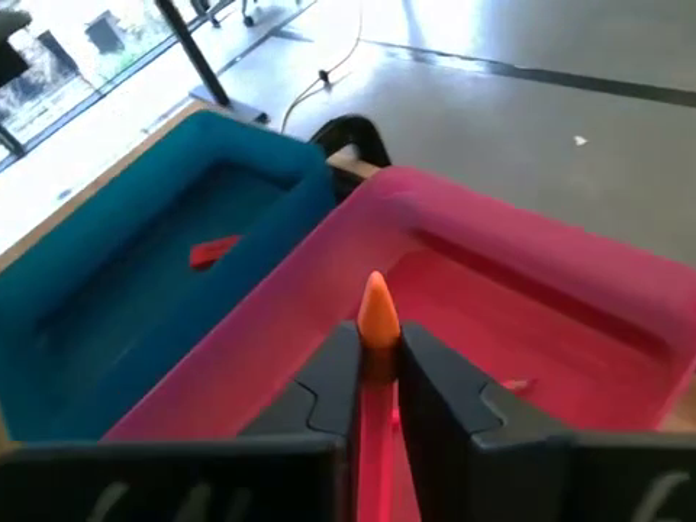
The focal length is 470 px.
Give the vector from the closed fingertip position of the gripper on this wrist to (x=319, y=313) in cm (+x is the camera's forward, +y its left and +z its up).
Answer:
(20.6, 2.8, -1.7)

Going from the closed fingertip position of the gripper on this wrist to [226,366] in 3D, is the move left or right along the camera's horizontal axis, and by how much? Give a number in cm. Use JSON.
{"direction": "left", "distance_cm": 8.0}

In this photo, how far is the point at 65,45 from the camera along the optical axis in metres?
2.604

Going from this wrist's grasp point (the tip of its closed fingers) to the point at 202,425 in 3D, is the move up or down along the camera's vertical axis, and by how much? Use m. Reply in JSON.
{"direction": "down", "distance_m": 0.079}

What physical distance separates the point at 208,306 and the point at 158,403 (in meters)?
0.077

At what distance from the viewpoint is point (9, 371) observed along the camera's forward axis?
1.028 feet

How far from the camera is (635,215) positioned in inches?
49.77

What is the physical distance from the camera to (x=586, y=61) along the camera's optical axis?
1751 mm

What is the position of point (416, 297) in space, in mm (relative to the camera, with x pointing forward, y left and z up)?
(309, -45, -24)

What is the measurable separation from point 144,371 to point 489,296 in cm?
22.0

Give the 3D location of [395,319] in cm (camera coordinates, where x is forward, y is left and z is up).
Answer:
(10.1, -1.0, -1.3)

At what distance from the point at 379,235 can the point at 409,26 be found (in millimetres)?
2370

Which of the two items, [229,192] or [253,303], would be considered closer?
[253,303]

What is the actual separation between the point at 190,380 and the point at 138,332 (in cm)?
13.5

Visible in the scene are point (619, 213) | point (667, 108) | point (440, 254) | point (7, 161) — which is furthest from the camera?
point (7, 161)

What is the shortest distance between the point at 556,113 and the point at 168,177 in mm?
1530

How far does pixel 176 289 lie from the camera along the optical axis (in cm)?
38.7

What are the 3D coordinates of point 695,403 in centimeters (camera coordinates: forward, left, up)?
(21.7, -16.0, -6.6)

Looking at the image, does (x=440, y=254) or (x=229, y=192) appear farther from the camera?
(x=229, y=192)

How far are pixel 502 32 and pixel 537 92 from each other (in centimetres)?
51.1

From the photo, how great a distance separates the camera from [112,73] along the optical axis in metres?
2.814

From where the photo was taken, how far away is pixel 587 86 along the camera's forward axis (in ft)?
5.452

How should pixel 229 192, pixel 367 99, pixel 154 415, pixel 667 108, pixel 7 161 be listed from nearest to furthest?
1. pixel 154 415
2. pixel 229 192
3. pixel 667 108
4. pixel 367 99
5. pixel 7 161

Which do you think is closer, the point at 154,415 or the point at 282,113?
the point at 154,415

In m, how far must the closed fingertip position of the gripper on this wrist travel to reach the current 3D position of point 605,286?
0.169

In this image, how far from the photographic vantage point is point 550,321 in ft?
0.878

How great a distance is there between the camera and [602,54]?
1.744m
